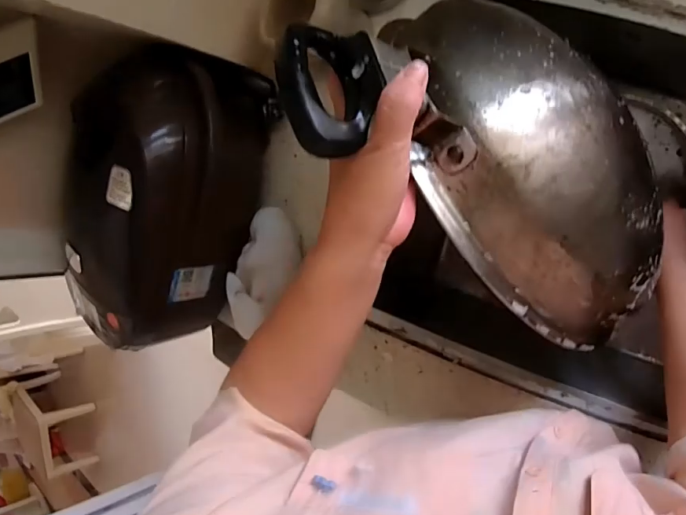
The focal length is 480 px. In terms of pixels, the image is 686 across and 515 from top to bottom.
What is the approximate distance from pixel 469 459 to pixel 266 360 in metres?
0.152

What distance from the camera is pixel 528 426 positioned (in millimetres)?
341

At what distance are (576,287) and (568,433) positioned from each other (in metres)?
0.155

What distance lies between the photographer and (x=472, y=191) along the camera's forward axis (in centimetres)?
28.2

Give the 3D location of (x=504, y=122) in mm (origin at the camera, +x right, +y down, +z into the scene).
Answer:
(94, -81, 268)

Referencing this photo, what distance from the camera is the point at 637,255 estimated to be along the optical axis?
295 millimetres

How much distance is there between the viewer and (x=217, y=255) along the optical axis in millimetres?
569

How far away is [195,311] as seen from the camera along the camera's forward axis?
578 millimetres

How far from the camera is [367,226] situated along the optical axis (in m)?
0.259

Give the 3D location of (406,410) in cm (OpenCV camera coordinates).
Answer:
(7.1, 18.2, 54.9)

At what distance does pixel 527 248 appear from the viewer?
0.278 metres

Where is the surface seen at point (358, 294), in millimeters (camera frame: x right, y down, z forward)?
(9, 22, 286)

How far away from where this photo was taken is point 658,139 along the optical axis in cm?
50.2

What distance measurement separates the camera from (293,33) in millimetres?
243
